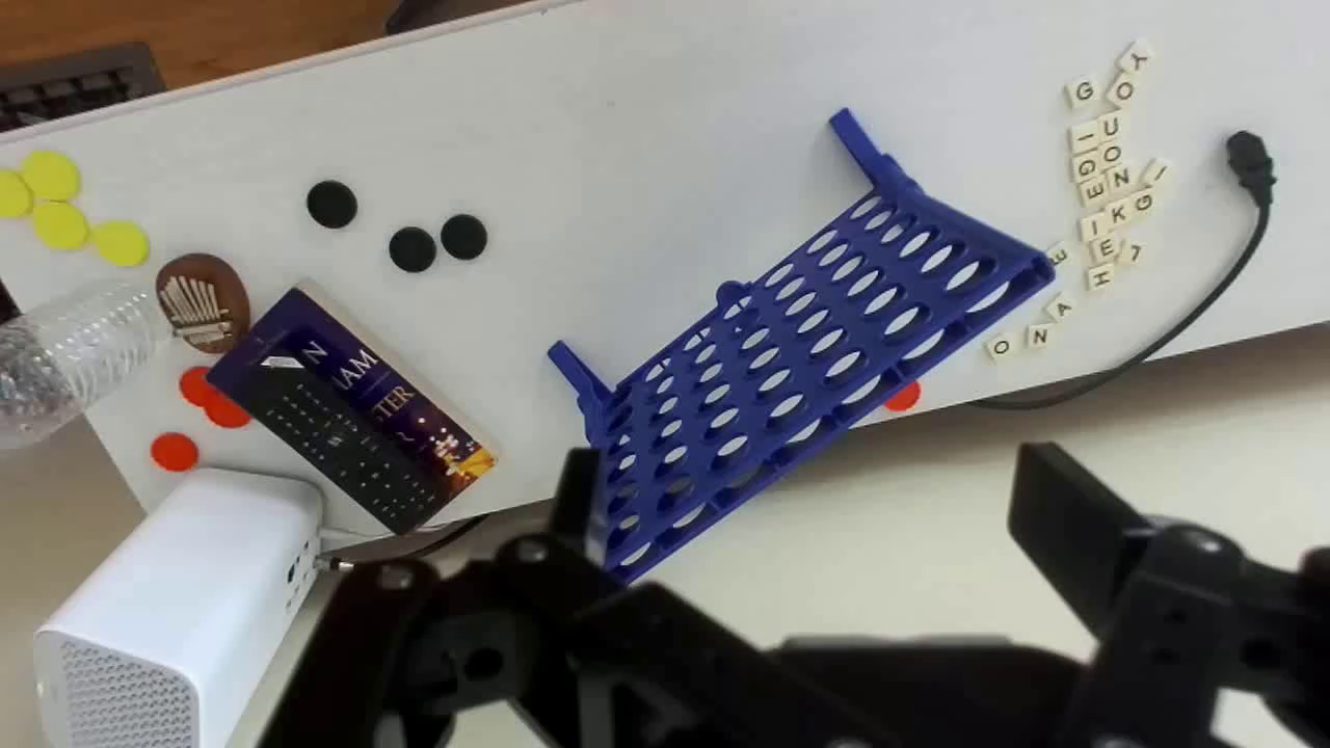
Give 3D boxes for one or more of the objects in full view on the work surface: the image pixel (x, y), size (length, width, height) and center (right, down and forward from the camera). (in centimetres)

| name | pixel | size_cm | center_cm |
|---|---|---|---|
| brown oval object | [206, 301] | [6.7, 4.8, 2.6] | [-32.0, -5.1, 54.0] |
| dark blue book | [304, 329] | [18.8, 10.2, 5.4] | [-22.3, 2.9, 56.6] |

